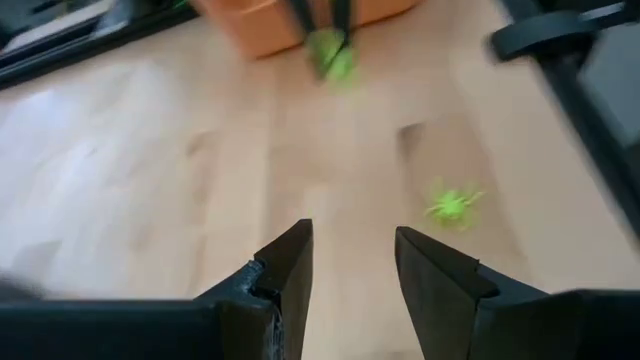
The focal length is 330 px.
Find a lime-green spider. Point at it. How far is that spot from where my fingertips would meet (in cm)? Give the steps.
Where the fingertips would meet: at (352, 240), depth ~ 11.0 cm
Lime-green spider: at (454, 200), depth ~ 17.4 cm
Ahead = object depth - fingertip depth = 17.4 - 11.0 = 6.4 cm
Right of the fingertips ~ 6.1 cm
Down from the fingertips ~ -1.0 cm
Straight-line distance = sqrt(ahead**2 + right**2 + down**2) = sqrt(6.4**2 + 6.1**2 + (-1.0)**2) = 8.9 cm
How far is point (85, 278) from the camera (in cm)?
23.5
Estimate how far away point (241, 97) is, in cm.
29.1
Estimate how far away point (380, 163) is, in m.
0.206
